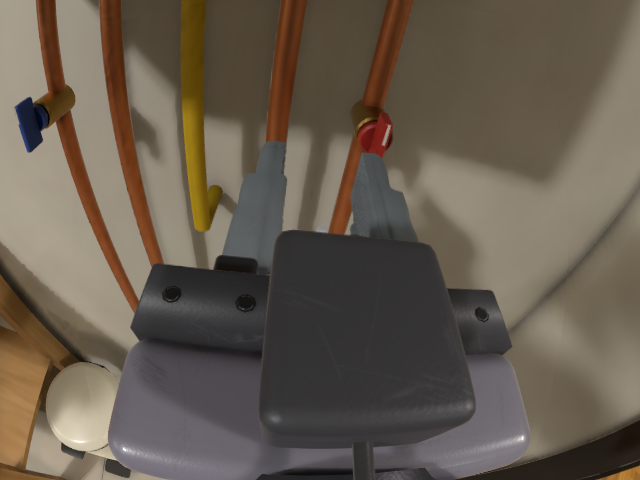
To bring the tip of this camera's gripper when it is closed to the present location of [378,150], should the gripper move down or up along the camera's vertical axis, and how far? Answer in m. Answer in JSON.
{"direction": "up", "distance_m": 0.022}

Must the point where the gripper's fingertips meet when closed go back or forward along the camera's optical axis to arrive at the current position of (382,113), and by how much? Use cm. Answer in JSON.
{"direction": "forward", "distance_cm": 3.6}

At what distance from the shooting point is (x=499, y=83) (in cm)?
25.7

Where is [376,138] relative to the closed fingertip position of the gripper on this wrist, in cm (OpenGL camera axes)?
(3.7, 3.1, -4.2)

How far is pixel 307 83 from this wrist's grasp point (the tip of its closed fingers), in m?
0.16

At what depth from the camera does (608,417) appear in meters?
0.31

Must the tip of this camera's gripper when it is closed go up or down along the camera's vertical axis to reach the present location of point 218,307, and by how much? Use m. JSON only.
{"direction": "down", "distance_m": 0.050}

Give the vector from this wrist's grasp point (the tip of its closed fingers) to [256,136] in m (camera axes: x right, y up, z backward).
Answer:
(-0.065, 0.072, -0.154)

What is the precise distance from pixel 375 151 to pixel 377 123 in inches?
0.79

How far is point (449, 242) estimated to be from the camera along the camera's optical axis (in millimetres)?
424

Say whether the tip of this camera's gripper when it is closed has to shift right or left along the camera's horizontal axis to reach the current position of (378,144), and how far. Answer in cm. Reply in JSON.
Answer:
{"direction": "right", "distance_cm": 3.7}

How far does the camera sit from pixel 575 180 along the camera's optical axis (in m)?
0.34

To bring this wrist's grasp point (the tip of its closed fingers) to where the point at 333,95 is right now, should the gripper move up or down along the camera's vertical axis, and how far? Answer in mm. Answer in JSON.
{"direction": "up", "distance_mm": 102}

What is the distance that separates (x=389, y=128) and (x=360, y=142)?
0.03m

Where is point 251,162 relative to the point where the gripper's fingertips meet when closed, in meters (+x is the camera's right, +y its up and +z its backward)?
(-0.074, 0.050, -0.176)

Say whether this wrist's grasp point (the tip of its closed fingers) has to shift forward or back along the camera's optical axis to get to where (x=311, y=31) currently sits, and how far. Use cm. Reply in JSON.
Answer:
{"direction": "forward", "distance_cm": 7.8}

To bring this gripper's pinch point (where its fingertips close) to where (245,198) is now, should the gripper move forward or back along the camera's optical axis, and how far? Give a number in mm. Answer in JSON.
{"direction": "back", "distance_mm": 45}

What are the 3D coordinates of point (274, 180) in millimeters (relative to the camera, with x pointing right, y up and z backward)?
(-18, 23, -120)

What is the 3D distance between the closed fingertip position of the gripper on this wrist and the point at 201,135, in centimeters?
13.8
